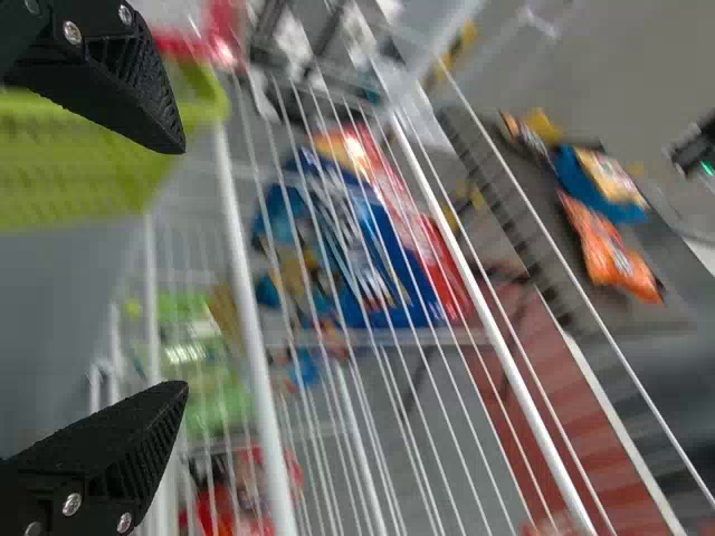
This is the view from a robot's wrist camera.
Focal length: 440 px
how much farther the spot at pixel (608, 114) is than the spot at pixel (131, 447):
148 cm.
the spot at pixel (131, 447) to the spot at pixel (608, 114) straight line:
186 cm.
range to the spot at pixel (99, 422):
12 cm.
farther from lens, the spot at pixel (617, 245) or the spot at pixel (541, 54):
The spot at pixel (541, 54).
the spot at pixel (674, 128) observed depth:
170 cm.
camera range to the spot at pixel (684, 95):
157 cm.
